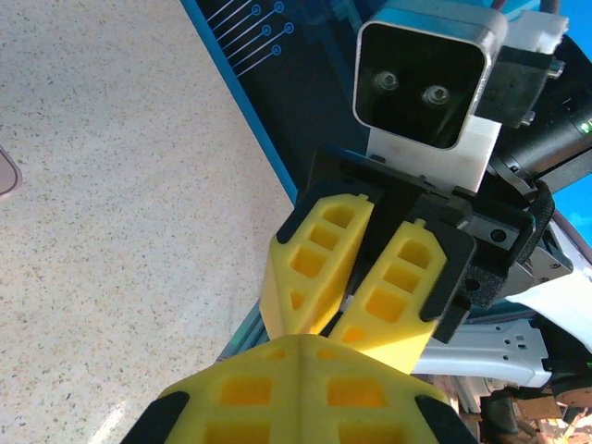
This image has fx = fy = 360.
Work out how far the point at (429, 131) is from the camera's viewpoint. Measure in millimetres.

131

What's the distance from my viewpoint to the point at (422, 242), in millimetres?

126

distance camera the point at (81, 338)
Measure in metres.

0.320

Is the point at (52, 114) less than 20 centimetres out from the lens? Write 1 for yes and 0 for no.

0

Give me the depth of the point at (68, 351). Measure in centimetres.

30.9

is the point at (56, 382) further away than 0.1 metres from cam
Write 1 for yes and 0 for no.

1

